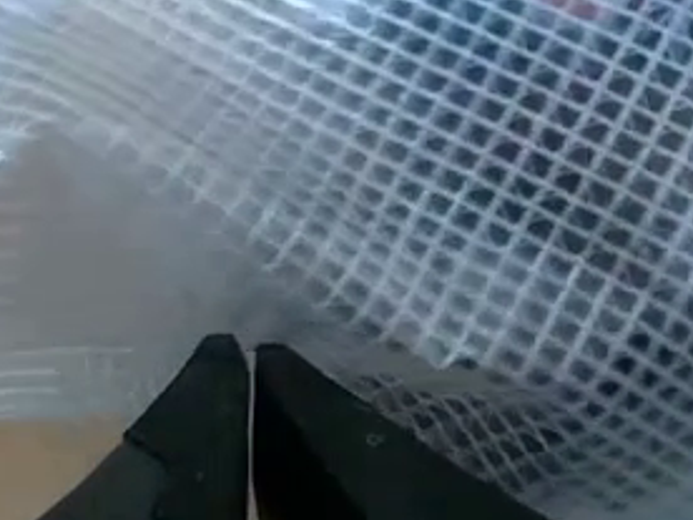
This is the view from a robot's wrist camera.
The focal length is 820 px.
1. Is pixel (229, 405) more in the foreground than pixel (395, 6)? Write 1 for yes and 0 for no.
1
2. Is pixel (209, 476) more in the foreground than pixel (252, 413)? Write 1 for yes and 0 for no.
1
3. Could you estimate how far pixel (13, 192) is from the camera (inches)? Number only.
4.0
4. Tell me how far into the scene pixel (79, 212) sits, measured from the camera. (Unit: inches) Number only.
4.0
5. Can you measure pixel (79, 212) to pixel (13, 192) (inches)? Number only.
0.4
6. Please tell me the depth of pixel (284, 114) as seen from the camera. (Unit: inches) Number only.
4.1
